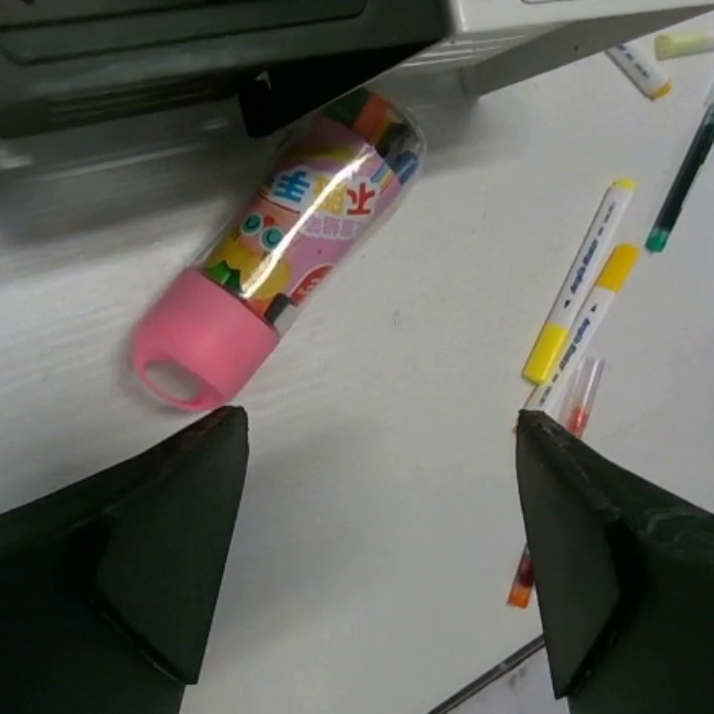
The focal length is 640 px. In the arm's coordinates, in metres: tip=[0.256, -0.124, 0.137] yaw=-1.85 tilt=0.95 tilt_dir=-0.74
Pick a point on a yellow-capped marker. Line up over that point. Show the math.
Yellow-capped marker: pixel (582, 273)
Going straight down, the gripper lands at: (252, 383)
Gap right in the image ≈ 0.187 m
Gap up in the image ≈ 0.044 m
Image right, in the arm's axes = (cos(yaw), sin(yaw)) = (cos(-1.85), sin(-1.85)) = (-0.276, -0.961)
Image up, in the arm's axes = (-sin(yaw), cos(yaw)) = (0.961, -0.276)
Move = gap right × image right + gap up × image up = 0.187 × (-0.276, -0.961) + 0.044 × (0.961, -0.276) = (-0.009, -0.192) m
Goal = tip + move = (0.256, -0.124) + (-0.009, -0.192) = (0.247, -0.316) m
Distance to move = √((-0.009)² + (-0.192)²) = 0.192 m
Already lined up (within 0.02 m)? 0.192 ≥ 0.02, so no
